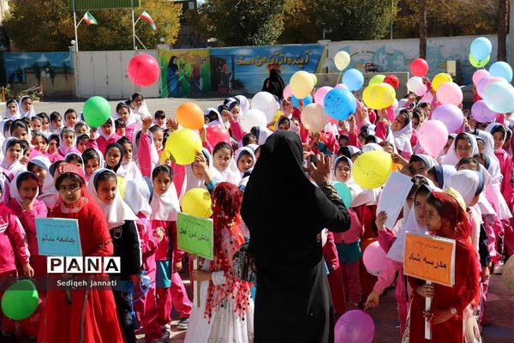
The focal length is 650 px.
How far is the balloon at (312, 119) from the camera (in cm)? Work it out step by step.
Edges: (314, 102), (314, 133)
Physical size: about 33.3 cm
Size in the image = 133 - 102 = 31 px
Distance from the camera = focal length * physical size / size in the image = 650 * 33.3 / 31 = 698.2 cm
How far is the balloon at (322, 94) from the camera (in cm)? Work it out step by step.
Edges: (328, 86), (318, 104)
Physical size: about 30.3 cm
Size in the image = sqrt((328 - 318)^2 + (104 - 86)^2) = 21 px
Distance from the camera = focal length * physical size / size in the image = 650 * 30.3 / 21 = 937.9 cm
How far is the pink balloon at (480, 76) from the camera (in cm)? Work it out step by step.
Edges: (472, 83), (488, 71)
Physical size: about 31.0 cm
Size in the image = sqrt((488 - 472)^2 + (83 - 71)^2) = 20 px
Distance from the camera = focal length * physical size / size in the image = 650 * 31.0 / 20 = 1007.5 cm
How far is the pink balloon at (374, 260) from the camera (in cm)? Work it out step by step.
Edges: (376, 240), (376, 276)
Physical size: about 24.2 cm
Size in the image = 276 - 240 = 36 px
Distance from the camera = focal length * physical size / size in the image = 650 * 24.2 / 36 = 436.9 cm
